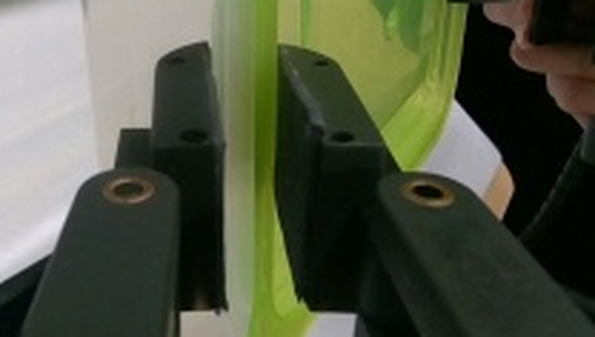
Q: Guess how far the surface at 167,269 is from the lens. Report lengths in m. Digits only.
A: 0.061
Q: How much distance separates the camera from the surface at 170,209? Report lengths in m. Digits only.
A: 0.071
Q: depth from camera for the surface at 264,95
Report lengths in m. Digits only.
A: 0.104
Q: the depth at the surface at 293,27? Report lengths in m. Digits only.
A: 0.177
